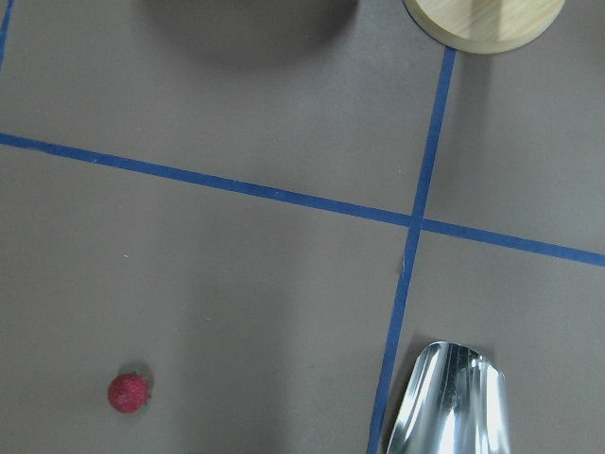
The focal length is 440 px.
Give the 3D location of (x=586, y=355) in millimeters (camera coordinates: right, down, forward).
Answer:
(237, 109, 365)

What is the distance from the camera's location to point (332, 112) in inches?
15.15

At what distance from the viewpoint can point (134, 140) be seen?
15.29 inches

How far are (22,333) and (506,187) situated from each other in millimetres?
438

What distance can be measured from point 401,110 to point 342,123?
2.07 inches

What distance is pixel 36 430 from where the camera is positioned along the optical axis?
14.74 inches

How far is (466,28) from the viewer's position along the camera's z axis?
1.238ft

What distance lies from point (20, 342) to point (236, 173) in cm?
23.9

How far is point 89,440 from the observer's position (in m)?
0.37

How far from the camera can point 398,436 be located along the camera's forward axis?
1.162 feet

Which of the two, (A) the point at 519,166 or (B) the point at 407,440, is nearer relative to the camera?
(B) the point at 407,440

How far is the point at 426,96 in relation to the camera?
383 millimetres

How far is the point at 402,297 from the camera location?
1.224ft

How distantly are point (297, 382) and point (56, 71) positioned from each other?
0.35 m

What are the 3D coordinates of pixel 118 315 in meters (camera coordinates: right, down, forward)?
(-0.160, 0.078, 0.379)

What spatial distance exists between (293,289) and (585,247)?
0.825ft

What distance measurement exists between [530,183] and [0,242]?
467mm

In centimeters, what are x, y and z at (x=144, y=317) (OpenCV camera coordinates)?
(-13.8, 7.9, 37.8)

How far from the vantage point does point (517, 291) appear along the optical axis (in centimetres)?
37.0
